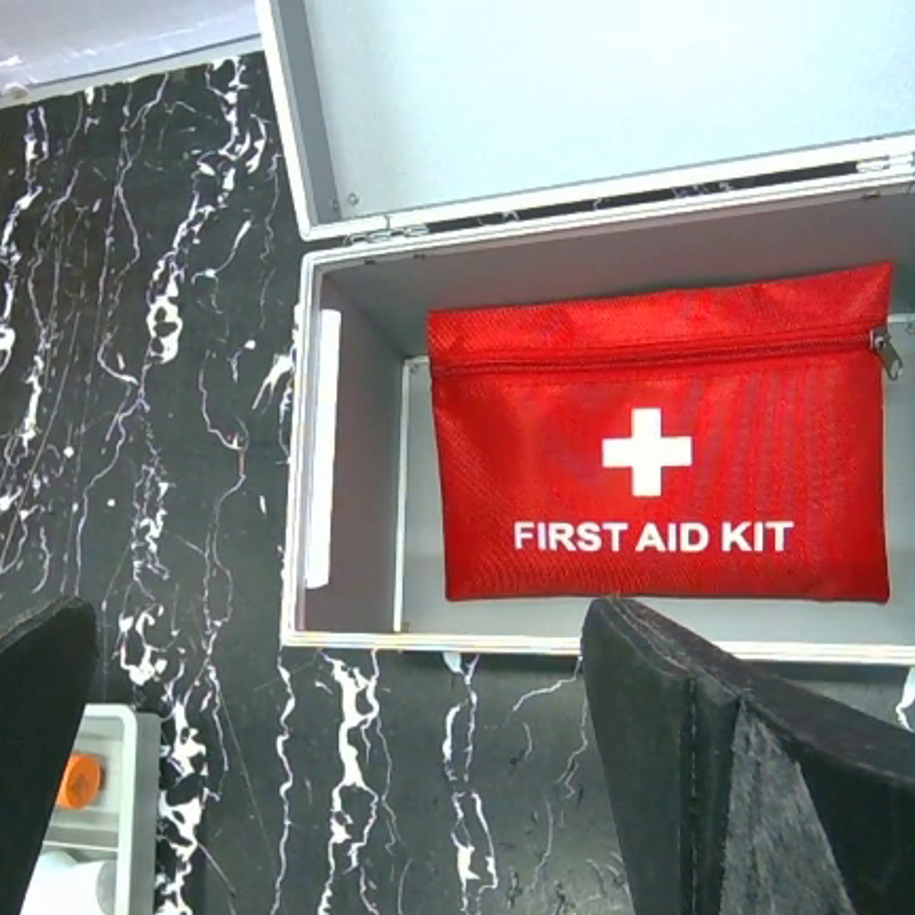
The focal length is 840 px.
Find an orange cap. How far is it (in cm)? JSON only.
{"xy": [81, 782], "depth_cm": 44.6}
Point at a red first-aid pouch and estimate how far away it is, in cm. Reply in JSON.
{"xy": [680, 443], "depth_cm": 34.4}
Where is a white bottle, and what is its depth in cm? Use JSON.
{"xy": [73, 890], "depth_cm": 42.2}
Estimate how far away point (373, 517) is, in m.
0.389
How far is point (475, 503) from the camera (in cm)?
38.2
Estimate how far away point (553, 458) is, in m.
0.364
